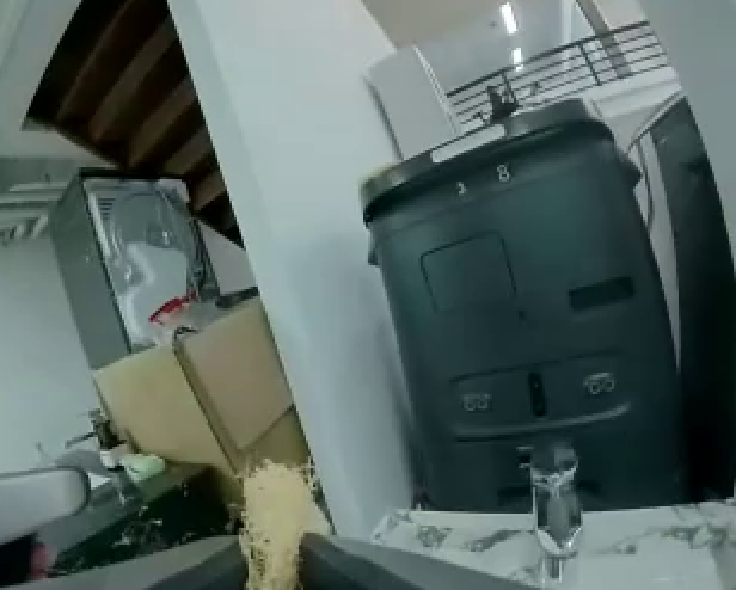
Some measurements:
* **estimated depth of the chrome faucet at 550,488 (inches):** 11.9
* **distance the spot at pixel 209,84 to the chrome faucet at 550,488 (inches):** 40.0
* **lens-to-spot at pixel 94,75 distance (inches):** 57.5
* **range to the spot at pixel 593,423 (inches):** 24.6
